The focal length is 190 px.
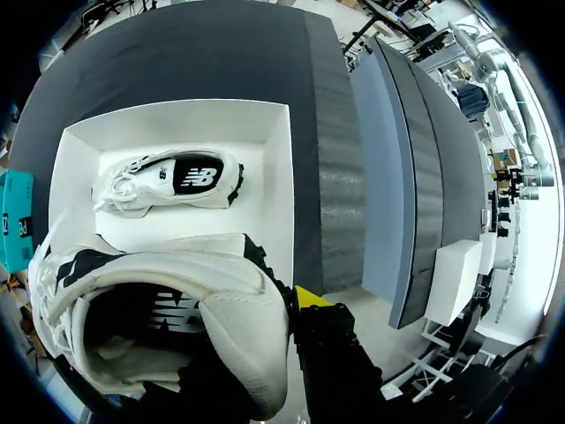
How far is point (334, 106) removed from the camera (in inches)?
15.34

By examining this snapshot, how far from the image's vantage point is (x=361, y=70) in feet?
2.090

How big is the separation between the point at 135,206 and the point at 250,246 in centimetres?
22.7

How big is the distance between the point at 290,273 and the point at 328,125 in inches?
13.39

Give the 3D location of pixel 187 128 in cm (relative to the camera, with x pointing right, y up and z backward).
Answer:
(-14.9, 14.0, -24.6)

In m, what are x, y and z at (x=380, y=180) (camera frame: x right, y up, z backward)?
(0.378, 0.136, -0.627)

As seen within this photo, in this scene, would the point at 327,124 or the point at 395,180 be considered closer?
the point at 327,124

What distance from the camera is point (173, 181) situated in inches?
8.92

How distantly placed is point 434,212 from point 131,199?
2.793 feet

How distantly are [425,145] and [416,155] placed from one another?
0.343 ft

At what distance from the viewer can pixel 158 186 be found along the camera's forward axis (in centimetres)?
21.4

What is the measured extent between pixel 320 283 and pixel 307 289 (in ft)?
0.101

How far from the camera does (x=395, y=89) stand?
1.602ft

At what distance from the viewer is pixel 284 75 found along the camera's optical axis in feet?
1.164

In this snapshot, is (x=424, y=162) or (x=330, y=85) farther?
(x=424, y=162)

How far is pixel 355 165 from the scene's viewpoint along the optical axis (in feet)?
1.333

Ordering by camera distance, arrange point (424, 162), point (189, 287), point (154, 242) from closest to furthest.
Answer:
point (189, 287), point (154, 242), point (424, 162)

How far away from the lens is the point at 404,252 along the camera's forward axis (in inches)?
20.60

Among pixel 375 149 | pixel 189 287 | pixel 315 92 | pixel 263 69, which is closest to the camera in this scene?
pixel 189 287

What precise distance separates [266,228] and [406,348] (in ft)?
9.721

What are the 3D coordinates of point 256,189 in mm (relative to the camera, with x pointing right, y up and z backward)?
(-45, 50, -338)

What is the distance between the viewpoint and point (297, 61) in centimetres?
36.3
